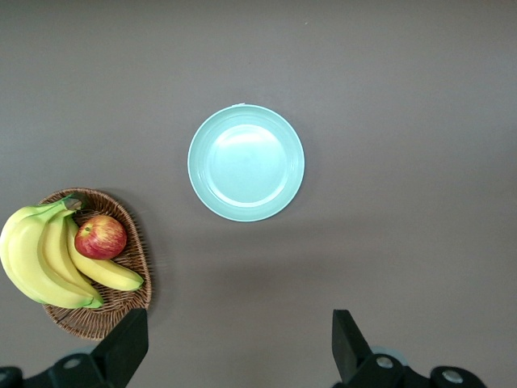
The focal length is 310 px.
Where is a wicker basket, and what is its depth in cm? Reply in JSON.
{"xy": [89, 323], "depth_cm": 57.7}
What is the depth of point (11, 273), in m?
0.467
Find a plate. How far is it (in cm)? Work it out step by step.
Location: (246, 162)
Endpoints: (204, 204), (287, 121)
Size in the image = sqrt((287 - 204)^2 + (204 - 121)^2) = 117 px
Physical size: about 19.8 cm
Depth = focal length * physical size / size in the image = 310 * 19.8 / 117 = 52.5 cm
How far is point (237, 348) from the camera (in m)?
0.589
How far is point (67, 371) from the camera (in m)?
0.099
